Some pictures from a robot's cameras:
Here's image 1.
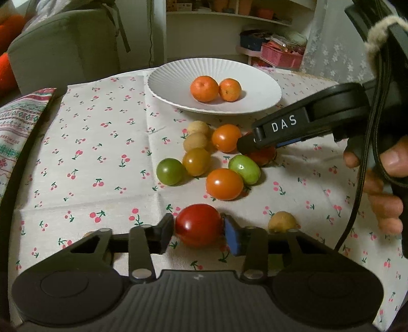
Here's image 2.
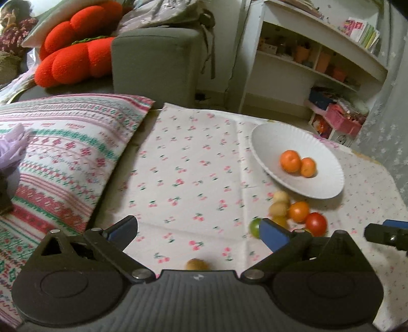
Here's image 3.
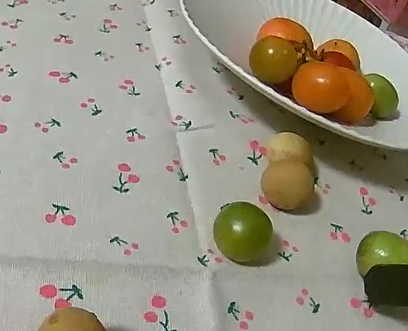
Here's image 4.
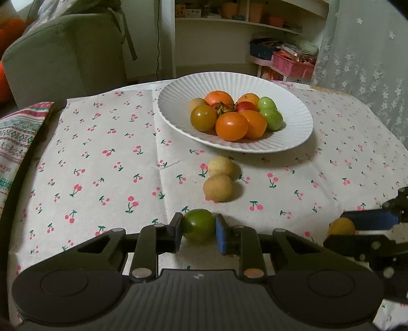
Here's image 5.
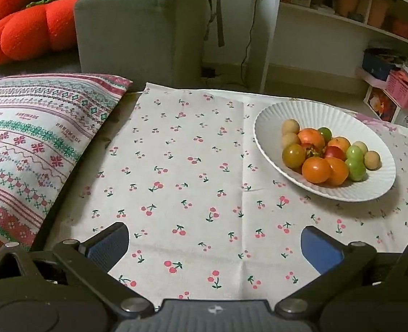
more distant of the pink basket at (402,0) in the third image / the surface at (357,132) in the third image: pink basket at (402,0) in the third image
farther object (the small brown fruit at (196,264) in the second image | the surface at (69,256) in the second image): small brown fruit at (196,264) in the second image
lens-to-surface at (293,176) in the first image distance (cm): 20
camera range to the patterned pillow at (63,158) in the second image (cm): 21
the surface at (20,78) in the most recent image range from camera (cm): 38
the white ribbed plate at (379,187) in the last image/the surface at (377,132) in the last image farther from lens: surface at (377,132) in the last image
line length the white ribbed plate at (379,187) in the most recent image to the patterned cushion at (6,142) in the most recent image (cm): 45
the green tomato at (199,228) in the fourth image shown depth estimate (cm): 14
